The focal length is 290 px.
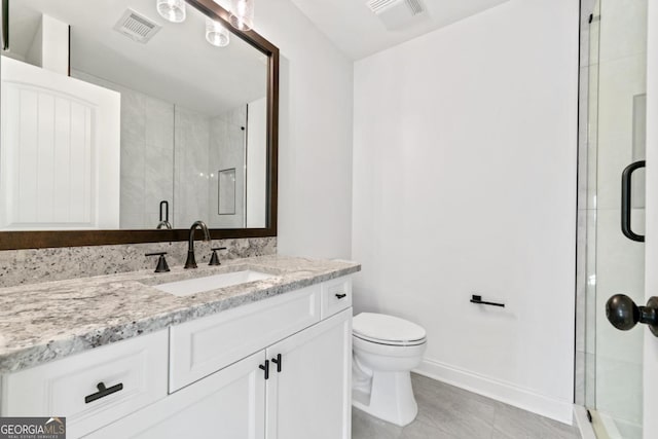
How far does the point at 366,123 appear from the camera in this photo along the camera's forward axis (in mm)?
2307

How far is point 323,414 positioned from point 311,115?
1.68 metres

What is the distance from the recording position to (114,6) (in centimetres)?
107

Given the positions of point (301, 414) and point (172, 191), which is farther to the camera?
point (172, 191)

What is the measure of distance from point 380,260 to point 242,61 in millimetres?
1603

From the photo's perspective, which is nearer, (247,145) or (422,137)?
(247,145)

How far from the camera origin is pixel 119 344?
563mm

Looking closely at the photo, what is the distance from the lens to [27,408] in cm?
47

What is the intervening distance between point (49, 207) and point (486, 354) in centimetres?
225

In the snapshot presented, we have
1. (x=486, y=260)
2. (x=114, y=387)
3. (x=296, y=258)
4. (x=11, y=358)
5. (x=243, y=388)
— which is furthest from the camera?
(x=486, y=260)

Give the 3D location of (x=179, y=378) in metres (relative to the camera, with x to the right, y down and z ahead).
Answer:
(-0.35, 0.37, 0.66)

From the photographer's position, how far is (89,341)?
0.52 m

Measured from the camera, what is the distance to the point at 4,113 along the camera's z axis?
2.70 ft

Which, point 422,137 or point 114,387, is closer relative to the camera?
point 114,387

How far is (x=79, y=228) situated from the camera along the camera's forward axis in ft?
3.16

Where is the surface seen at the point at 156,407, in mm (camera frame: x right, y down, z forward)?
(-373, 408, 623)

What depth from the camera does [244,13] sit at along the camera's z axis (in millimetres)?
1324

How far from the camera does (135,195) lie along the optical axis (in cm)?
110

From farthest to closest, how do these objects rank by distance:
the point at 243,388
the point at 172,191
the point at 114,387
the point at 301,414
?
the point at 172,191, the point at 301,414, the point at 243,388, the point at 114,387

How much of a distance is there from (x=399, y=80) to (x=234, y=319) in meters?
2.04

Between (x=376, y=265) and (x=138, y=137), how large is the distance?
173cm

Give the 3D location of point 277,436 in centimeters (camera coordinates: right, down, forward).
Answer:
(-17, 70, 92)

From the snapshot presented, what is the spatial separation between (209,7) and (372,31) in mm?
1159
